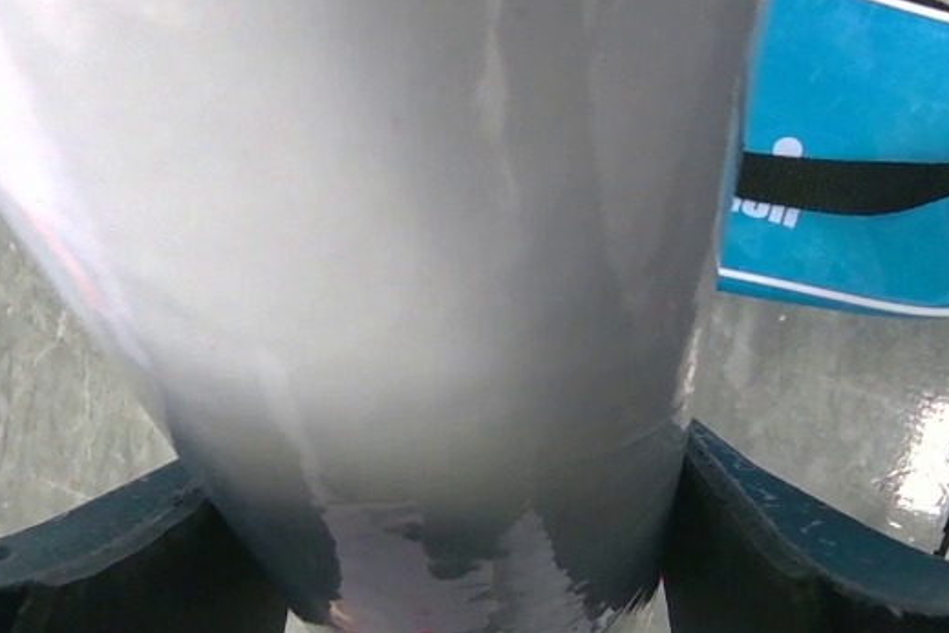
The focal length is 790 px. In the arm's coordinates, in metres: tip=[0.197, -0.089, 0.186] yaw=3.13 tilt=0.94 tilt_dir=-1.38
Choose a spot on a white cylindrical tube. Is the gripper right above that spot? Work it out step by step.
White cylindrical tube: pixel (333, 108)
Going straight down, the gripper lands at: (621, 377)
Error right in the picture ≈ 0.019 m (measured in the arm's xy plane; from this camera angle, the point appears left of the landing spot)
Error up in the picture ≈ 0.030 m
Picture right, in the arm's axes = (cos(yaw), sin(yaw)) = (cos(3.13), sin(3.13)) = (-1.000, 0.012)
Picture up, in the arm's axes = (-sin(yaw), cos(yaw)) = (-0.012, -1.000)
Move = error right × picture right + error up × picture up = 0.019 × (-1.000, 0.012) + 0.030 × (-0.012, -1.000) = (-0.019, -0.030) m
Goal = tip + move = (0.197, -0.089) + (-0.019, -0.030) = (0.178, -0.119) m
Length of the move = √((-0.019)² + (-0.030)²) = 0.036 m
Lined up (within 0.02 m)? 0.036 ≥ 0.02, so no
